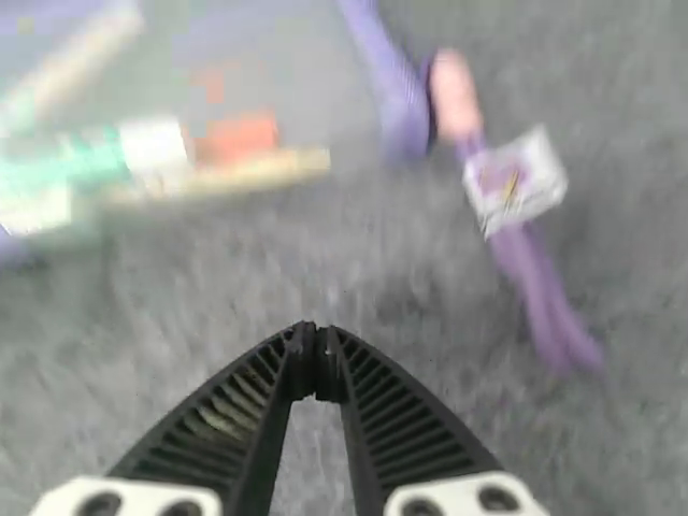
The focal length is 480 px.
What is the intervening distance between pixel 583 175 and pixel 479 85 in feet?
0.194

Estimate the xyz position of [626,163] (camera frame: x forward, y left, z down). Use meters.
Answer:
(0.190, -0.106, -0.037)

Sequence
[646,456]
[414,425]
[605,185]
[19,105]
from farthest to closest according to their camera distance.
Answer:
[19,105] → [605,185] → [646,456] → [414,425]

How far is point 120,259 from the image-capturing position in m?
0.187

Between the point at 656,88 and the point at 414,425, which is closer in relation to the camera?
the point at 414,425

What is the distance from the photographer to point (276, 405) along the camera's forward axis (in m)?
0.103

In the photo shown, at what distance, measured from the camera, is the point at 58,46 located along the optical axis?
9.36 inches

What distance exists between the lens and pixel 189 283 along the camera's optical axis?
0.595 ft

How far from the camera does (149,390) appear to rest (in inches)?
6.55

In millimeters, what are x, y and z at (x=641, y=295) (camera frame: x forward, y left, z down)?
(169, -100, 13)

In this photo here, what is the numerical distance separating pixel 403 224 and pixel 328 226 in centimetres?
2.9

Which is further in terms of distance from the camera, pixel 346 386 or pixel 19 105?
pixel 19 105

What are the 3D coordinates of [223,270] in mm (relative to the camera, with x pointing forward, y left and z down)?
(183, 49, 4)

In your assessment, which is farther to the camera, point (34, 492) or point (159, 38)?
point (159, 38)

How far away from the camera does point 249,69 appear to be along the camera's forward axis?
0.734ft

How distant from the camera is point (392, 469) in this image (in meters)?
0.081

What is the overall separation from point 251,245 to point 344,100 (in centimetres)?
7.8

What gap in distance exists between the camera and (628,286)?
17.1 centimetres

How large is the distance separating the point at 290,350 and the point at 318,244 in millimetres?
72

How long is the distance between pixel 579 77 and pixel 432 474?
7.53 inches

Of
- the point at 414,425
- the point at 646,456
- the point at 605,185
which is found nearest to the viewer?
the point at 414,425

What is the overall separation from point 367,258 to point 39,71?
186mm

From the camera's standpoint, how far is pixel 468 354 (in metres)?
0.164
